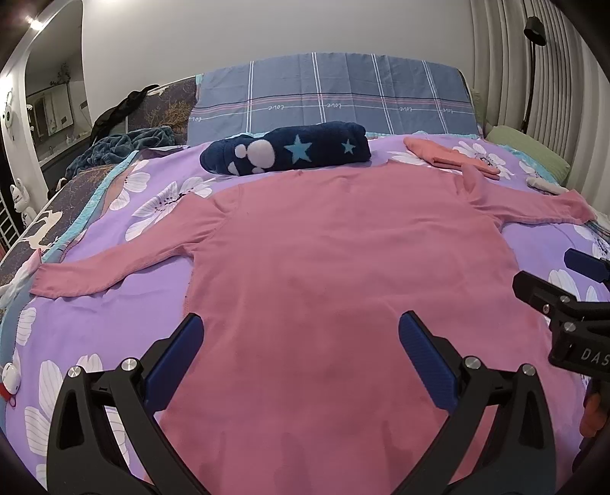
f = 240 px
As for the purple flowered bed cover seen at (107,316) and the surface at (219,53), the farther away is the surface at (219,53).
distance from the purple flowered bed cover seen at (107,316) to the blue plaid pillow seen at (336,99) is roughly 1070 millimeters
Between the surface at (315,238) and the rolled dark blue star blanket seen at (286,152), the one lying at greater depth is the rolled dark blue star blanket seen at (286,152).
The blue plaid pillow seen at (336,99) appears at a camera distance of 878 millimeters.
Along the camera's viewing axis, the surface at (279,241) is 262 millimeters out.
